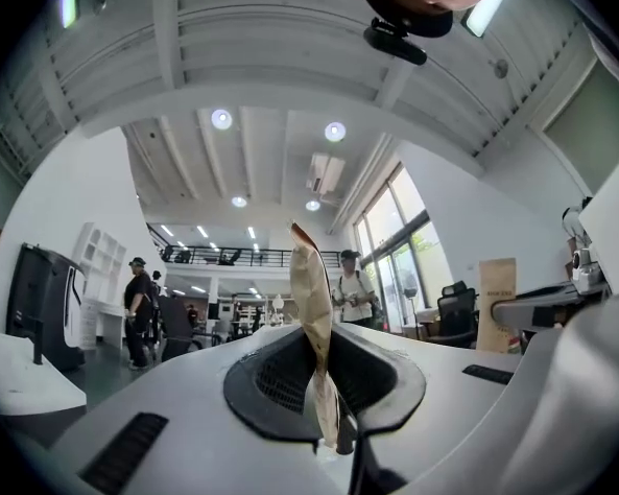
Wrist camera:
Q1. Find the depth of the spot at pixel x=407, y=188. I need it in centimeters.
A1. about 341.9 centimeters

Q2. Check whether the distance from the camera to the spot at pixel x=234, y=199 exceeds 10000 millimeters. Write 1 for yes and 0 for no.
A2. 0

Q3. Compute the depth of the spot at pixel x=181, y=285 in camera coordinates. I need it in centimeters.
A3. about 574.3 centimeters

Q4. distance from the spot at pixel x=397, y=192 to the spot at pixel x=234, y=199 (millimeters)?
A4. about 5209 millimeters

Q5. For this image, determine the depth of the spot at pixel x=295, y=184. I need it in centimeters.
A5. about 585.8 centimeters

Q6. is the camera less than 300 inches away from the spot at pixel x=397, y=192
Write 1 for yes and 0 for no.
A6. 1

